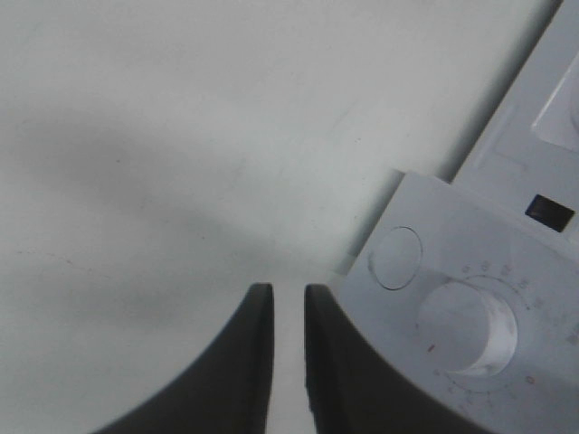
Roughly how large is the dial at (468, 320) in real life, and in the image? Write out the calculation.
Actual size ≈ 3.4 cm
Edge pixels: (456, 373), (477, 288)
Apparent size = √((477 - 456)² + (373 - 288)²) = 88 px
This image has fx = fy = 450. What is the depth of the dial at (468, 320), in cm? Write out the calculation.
Distance = focal length × actual size / apparent size = 450 × 3.4 / 88 = 17.4 cm
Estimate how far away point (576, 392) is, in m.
0.157
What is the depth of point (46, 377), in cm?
25.5
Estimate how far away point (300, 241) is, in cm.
27.9
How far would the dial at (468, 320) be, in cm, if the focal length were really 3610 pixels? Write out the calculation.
Distance = focal length × actual size / apparent size = 3610 × 3.4 / 88 = 139.5 cm
